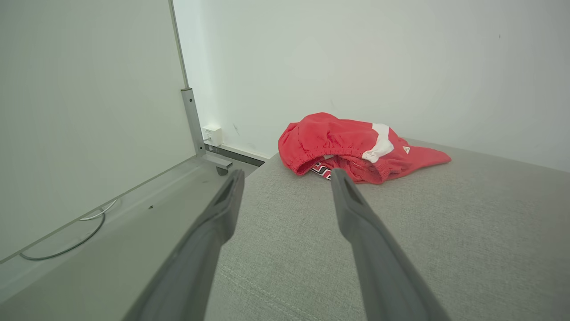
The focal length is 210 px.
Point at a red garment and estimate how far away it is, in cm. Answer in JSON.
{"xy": [355, 146], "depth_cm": 34.9}
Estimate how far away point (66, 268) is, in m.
0.567
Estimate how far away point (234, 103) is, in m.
0.929
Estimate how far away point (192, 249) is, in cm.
6.6
